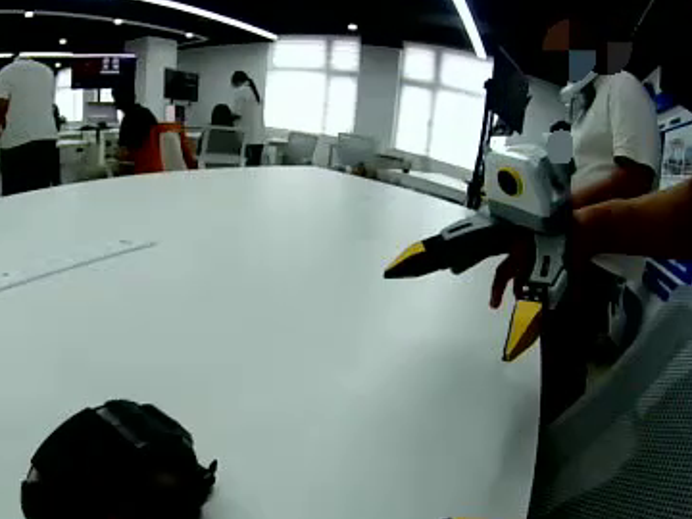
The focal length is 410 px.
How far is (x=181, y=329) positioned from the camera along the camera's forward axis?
0.363 metres

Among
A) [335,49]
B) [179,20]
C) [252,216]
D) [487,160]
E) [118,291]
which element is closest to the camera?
[487,160]

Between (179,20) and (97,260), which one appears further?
(179,20)

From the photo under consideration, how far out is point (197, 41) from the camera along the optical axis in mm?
6711

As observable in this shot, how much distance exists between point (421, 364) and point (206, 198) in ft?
2.281

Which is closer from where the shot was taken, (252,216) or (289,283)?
(289,283)

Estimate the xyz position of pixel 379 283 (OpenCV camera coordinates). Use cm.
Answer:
(5.0, 3.4, 60.5)

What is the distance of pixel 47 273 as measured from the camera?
1.349 feet

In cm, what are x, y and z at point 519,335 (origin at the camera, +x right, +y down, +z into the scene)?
(13.7, 5.1, 29.1)

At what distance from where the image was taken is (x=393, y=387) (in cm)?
35.7

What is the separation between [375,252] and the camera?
0.755 meters

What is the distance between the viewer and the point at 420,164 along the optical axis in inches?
243.46

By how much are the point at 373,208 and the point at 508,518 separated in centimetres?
100.0

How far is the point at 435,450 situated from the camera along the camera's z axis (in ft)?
0.943

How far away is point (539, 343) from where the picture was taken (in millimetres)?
542

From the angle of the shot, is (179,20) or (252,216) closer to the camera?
(252,216)

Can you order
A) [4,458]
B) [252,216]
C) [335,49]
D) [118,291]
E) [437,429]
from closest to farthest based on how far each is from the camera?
[4,458] < [437,429] < [118,291] < [252,216] < [335,49]

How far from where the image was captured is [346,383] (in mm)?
345

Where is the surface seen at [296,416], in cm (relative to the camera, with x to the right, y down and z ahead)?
(-3.4, 11.7, 28.9)

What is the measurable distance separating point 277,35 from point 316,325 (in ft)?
24.412

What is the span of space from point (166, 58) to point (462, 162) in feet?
17.187

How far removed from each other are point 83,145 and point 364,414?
4224 millimetres

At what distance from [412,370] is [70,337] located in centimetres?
33.3
